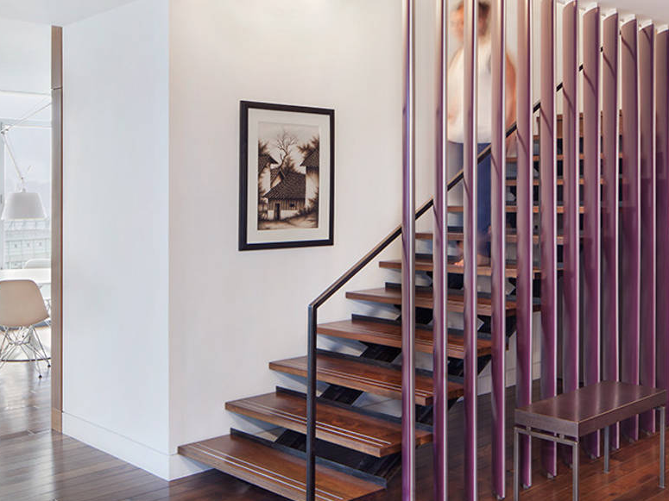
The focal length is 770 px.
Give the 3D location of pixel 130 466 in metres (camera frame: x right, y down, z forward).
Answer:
(-1.16, 1.22, 4.39)

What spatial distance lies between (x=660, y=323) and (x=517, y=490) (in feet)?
6.93

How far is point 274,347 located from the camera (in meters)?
4.64

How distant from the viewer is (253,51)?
4406mm

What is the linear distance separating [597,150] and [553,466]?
1.80 meters

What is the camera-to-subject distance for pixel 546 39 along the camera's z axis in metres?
4.12

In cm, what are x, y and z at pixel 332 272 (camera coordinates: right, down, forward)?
(-1, 14, 489)

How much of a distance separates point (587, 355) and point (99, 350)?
296cm

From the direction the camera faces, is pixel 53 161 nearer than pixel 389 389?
No

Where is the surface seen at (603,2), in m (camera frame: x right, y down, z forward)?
(1.57, -1.45, 4.47)

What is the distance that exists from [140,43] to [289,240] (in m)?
1.39

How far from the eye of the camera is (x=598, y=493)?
3931 millimetres

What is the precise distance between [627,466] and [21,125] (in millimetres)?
8298

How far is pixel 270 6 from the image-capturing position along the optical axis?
14.7ft

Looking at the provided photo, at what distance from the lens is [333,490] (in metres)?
3.51

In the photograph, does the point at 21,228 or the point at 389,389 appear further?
the point at 21,228

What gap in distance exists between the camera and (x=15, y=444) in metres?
4.81

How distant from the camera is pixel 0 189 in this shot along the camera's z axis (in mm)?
9685

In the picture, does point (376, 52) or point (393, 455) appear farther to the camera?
point (376, 52)

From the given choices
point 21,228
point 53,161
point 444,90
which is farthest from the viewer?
point 21,228

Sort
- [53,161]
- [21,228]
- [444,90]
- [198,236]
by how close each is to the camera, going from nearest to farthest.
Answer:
[444,90] → [198,236] → [53,161] → [21,228]

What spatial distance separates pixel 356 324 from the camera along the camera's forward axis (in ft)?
15.9

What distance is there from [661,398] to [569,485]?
2.21 feet
